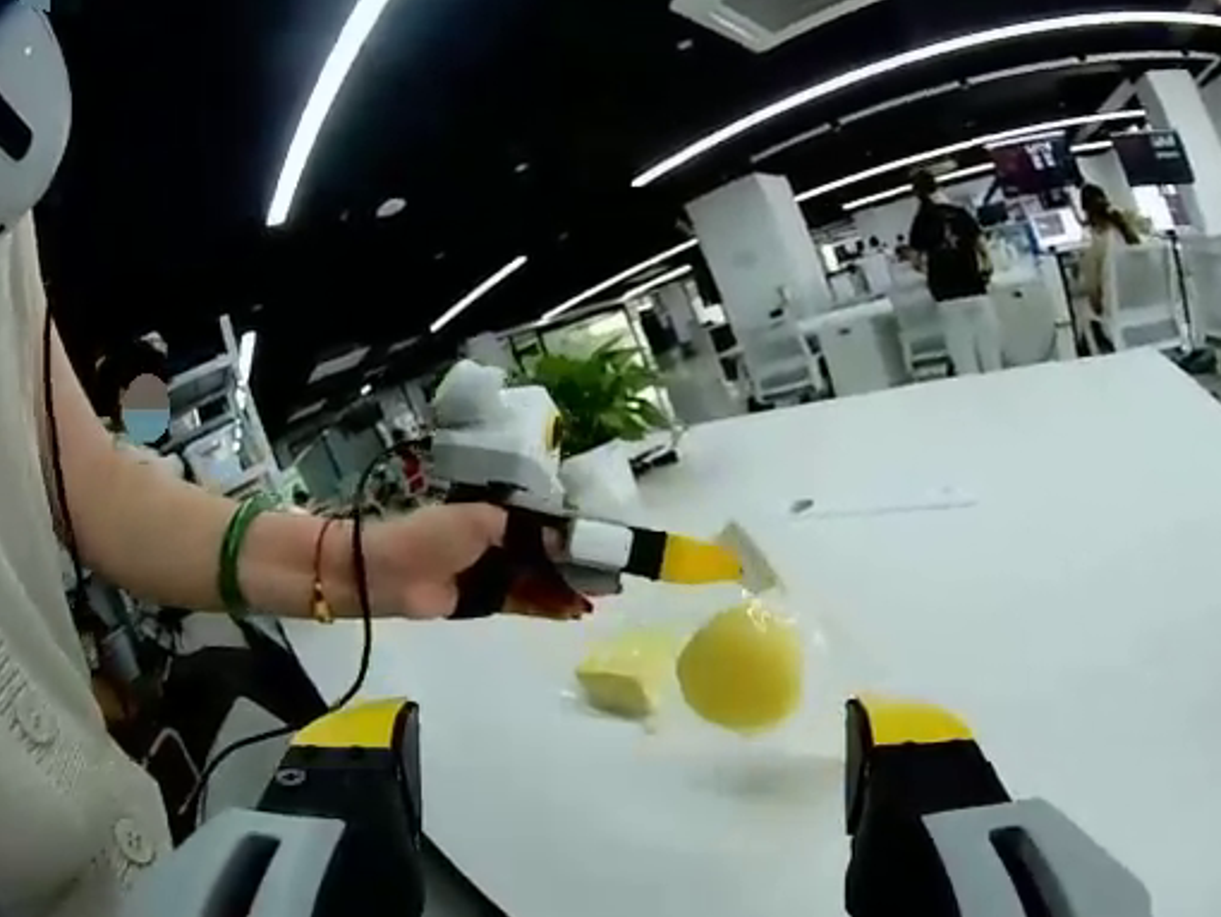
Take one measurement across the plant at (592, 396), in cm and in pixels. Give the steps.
Real size ≈ 17.1 cm
Endpoints: (582, 356), (605, 442)
Size in pixels = √((605 - 582)² + (442 - 356)²) = 89 px
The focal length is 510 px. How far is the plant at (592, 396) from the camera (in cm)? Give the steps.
Distance from the camera = focal length × real size / size in pixels = 510 × 17.1 / 89 = 98.0 cm
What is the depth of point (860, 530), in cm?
55.3
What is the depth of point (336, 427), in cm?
560.1
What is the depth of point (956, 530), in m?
0.460
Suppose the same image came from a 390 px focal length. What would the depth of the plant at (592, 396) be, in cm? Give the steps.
Distance from the camera = focal length × real size / size in pixels = 390 × 17.1 / 89 = 74.9 cm
